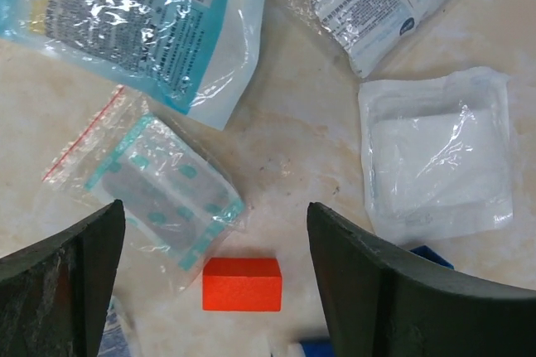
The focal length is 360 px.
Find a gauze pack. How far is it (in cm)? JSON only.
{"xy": [435, 124], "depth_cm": 20.8}
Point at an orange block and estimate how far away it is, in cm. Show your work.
Pixel: (243, 282)
Endpoints: (203, 284), (282, 284)
Span in pixels = 282 − 203 = 79 px
Real span ≈ 4.9 cm
Distance from the camera = focal length × real span / span in pixels = 360 × 4.9 / 79 = 22.3 cm
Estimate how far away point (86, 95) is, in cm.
22.9
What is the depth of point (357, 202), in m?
0.240
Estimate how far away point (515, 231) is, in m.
0.243
